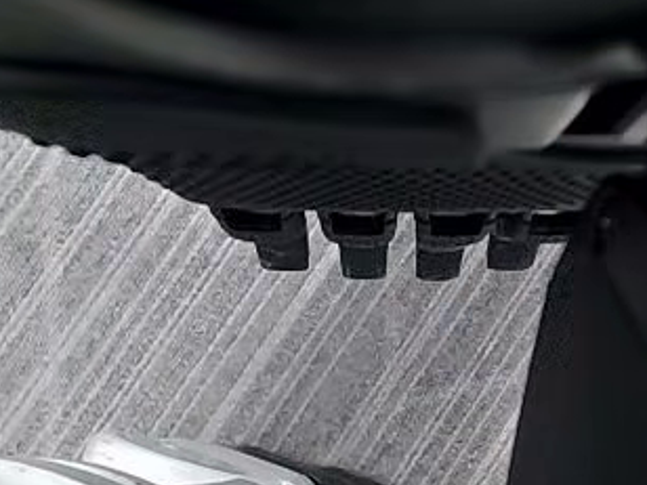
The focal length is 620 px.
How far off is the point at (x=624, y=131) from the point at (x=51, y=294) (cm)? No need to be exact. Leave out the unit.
62
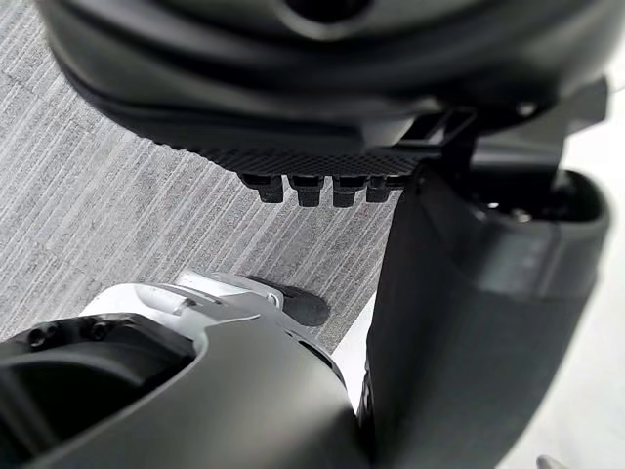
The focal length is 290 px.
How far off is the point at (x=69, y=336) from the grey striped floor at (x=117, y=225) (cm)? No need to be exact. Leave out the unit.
56
